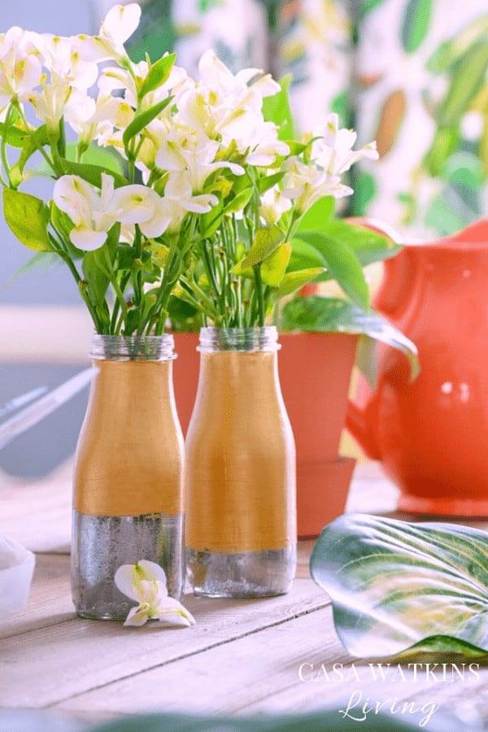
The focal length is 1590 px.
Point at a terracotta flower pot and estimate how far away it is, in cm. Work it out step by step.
Pixel: (306, 412)
Endpoints: (193, 333), (346, 497)
Size in the image = √((346 - 193)² + (497 - 333)²) = 224 px
Real size ≈ 15.8 cm
Distance = focal length × real size / size in the image = 1590 × 15.8 / 224 = 112.2 cm
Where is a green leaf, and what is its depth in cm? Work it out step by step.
Pixel: (346, 323)
Endpoints: (285, 305), (416, 349)
Size in the image = √((416 - 285)² + (349 - 305)²) = 138 px
Real size ≈ 9.8 cm
Distance = focal length × real size / size in the image = 1590 × 9.8 / 138 = 112.9 cm
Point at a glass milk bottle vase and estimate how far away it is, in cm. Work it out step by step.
Pixel: (128, 473)
Endpoints: (115, 617), (140, 337)
Size in the image = √((140 - 115)² + (617 - 337)²) = 281 px
Real size ≈ 15.1 cm
Distance = focal length × real size / size in the image = 1590 × 15.1 / 281 = 85.4 cm
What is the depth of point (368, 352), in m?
1.221
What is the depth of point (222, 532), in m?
0.900
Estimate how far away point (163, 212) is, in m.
0.834
